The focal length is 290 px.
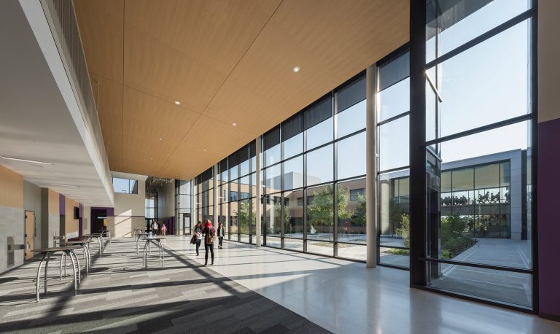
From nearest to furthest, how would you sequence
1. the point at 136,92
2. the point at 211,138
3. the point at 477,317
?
1. the point at 477,317
2. the point at 136,92
3. the point at 211,138

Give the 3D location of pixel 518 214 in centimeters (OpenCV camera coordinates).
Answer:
(369, 73, 443)

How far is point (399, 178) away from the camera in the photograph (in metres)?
7.61

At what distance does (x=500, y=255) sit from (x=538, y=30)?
342cm

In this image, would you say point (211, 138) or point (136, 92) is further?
point (211, 138)

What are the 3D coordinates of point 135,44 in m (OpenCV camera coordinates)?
(-2.81, -2.37, 5.56)

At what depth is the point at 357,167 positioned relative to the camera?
341 inches

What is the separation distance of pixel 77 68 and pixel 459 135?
6424 mm

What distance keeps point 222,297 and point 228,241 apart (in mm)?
11840

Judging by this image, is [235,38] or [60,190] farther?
[60,190]

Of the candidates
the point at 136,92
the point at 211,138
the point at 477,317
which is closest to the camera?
the point at 477,317

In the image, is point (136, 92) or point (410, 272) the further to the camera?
point (136, 92)

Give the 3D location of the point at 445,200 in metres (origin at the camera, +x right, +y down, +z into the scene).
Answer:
(3.15, 0.64, 5.43)

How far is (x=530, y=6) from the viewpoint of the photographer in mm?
4410

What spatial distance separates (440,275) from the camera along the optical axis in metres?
5.28

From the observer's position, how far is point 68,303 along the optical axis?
471cm

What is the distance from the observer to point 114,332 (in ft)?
11.5

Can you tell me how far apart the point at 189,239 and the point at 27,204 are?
10.5 meters

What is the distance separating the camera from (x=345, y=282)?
586 cm

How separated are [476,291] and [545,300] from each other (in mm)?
1002

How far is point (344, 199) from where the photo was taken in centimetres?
907

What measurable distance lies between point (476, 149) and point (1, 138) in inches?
339

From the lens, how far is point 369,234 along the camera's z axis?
7.64 metres
